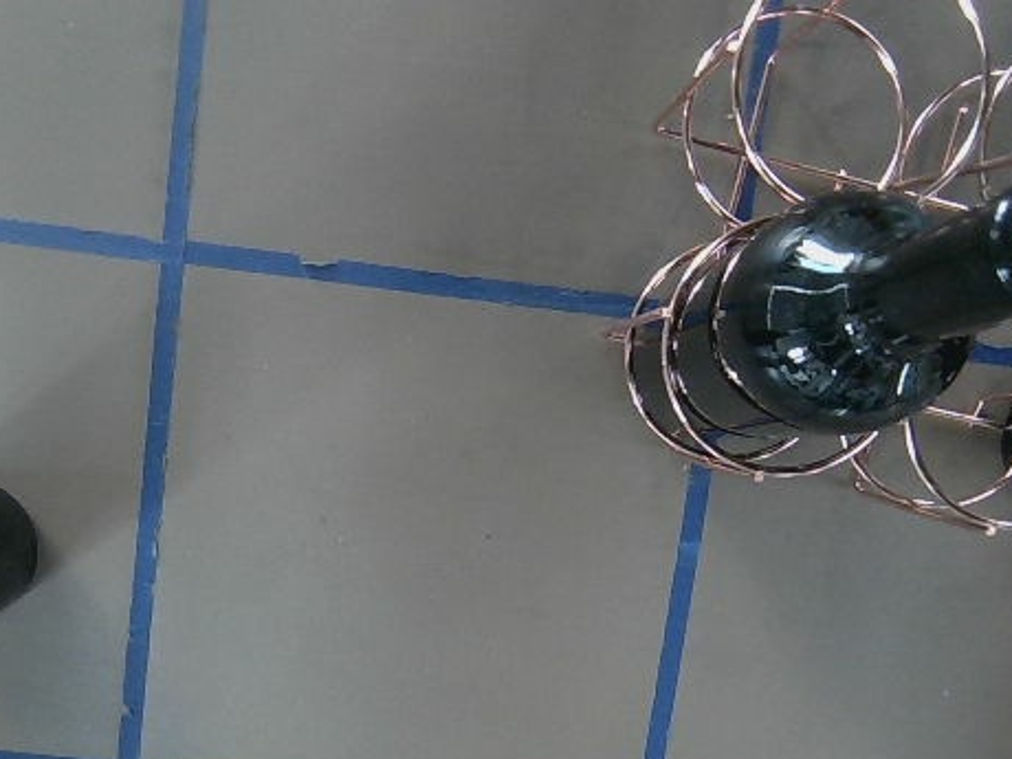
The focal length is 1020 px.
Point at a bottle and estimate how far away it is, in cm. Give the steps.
Location: (850, 309)
Opposite edges: (856, 192), (950, 381)
Apparent size = √((950 - 856)² + (381 - 192)²) = 211 px
Physical size ≈ 6.1 cm
Depth = focal length · physical size / apparent size = 1020 · 6.1 / 211 = 29.5 cm
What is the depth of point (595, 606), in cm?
46.9
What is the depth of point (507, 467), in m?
0.459
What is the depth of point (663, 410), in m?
0.393
